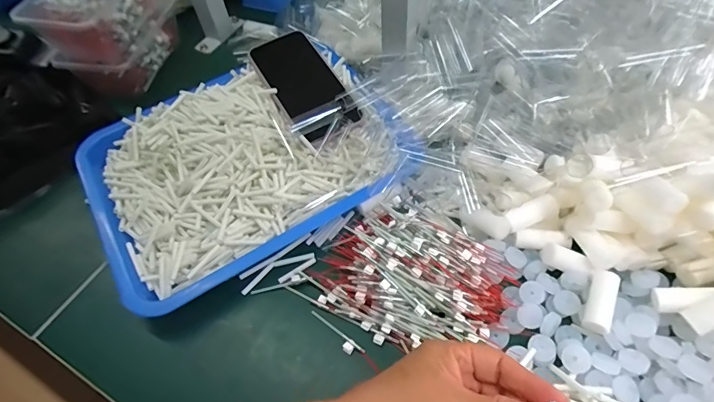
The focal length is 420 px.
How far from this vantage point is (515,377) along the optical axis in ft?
0.833

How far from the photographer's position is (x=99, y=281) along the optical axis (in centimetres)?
40.9

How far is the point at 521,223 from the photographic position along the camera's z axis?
386 mm

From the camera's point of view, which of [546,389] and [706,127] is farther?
[706,127]

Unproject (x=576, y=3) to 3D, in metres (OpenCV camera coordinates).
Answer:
(0.240, -0.217, 0.455)

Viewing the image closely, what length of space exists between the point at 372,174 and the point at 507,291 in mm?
174

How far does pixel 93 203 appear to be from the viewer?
1.412ft

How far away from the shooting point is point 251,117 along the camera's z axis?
0.454 meters

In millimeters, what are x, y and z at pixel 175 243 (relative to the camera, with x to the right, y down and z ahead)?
(-174, 41, 399)

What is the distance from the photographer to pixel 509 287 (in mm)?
374

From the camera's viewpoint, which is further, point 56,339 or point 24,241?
point 24,241

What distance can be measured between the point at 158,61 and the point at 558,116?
506 millimetres

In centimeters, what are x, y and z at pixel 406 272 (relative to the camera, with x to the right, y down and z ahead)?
(4.3, 6.2, 36.2)

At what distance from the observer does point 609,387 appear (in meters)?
0.309

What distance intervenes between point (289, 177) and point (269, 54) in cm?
16.5

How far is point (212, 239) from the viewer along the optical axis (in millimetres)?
401

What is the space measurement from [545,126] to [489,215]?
126 millimetres

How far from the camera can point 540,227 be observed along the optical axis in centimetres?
39.4

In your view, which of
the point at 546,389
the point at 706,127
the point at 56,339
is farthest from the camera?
the point at 56,339

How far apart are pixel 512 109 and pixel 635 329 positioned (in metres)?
0.232

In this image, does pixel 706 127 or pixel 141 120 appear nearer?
pixel 706 127

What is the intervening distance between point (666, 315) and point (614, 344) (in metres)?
0.052

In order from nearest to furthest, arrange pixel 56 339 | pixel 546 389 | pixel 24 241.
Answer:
pixel 546 389 < pixel 56 339 < pixel 24 241
